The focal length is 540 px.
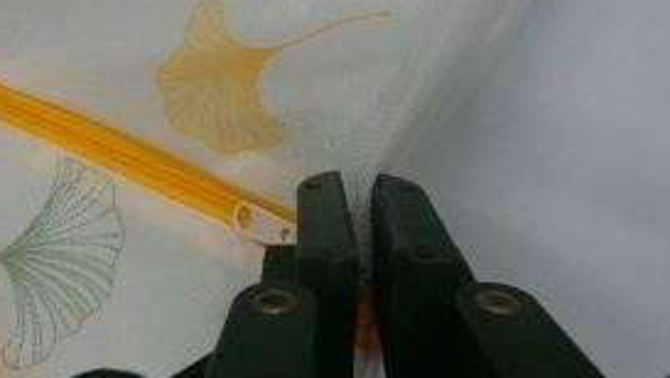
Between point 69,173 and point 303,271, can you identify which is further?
point 69,173

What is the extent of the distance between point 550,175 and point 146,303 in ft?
0.378

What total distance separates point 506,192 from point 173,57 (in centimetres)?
10.6

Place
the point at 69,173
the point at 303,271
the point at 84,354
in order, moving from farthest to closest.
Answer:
the point at 69,173 > the point at 84,354 > the point at 303,271

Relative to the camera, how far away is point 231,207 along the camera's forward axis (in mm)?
135

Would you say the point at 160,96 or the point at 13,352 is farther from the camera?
the point at 160,96

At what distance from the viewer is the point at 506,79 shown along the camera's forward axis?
0.163 metres

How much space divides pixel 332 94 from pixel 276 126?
1.8 cm

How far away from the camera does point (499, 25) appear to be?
163mm

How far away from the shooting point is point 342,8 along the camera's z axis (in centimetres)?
16.2

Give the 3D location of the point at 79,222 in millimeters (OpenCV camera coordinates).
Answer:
(-68, 9, 138)

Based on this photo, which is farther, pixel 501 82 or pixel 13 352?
pixel 501 82

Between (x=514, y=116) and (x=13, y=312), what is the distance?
0.146m

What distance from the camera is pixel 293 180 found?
0.139 m

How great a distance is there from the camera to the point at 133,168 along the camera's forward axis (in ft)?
0.473

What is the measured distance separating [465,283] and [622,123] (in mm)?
111

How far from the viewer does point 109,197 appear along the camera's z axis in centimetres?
14.1

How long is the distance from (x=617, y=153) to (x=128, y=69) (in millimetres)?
146

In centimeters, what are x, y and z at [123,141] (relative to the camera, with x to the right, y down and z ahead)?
(-6.0, -1.4, 14.9)

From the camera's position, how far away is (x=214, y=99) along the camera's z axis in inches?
6.00

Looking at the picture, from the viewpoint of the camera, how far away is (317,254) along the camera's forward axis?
0.075 metres

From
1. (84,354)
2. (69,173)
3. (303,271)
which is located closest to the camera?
(303,271)

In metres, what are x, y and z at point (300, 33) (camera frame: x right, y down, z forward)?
(-0.011, -0.047, 0.160)
